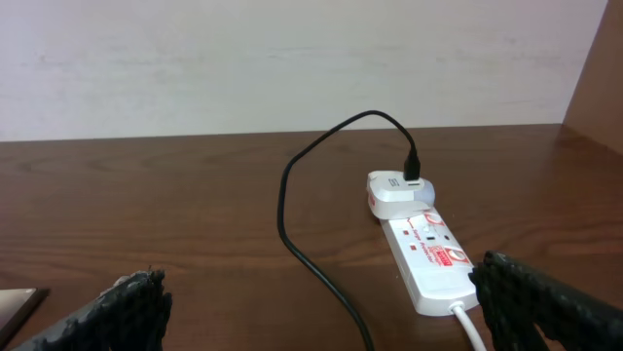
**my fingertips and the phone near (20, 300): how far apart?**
about 32.1cm

